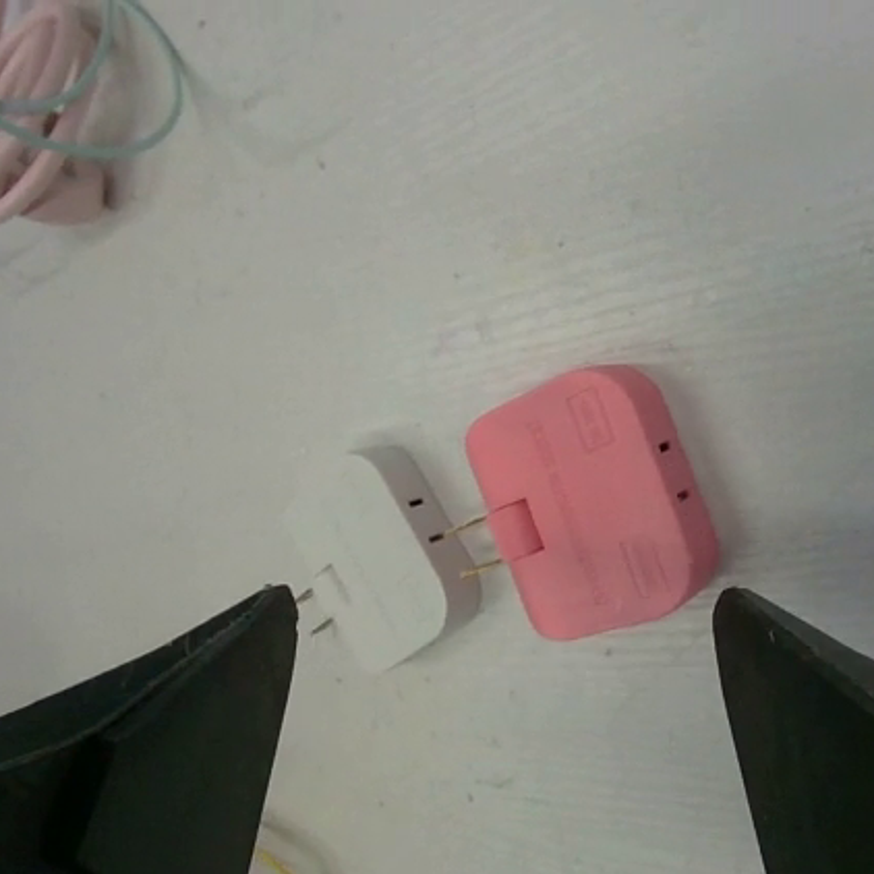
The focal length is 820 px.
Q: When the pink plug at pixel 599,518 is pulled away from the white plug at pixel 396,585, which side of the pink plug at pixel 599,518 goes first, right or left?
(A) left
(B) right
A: B
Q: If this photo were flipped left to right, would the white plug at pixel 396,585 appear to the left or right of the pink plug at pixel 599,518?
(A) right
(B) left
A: A
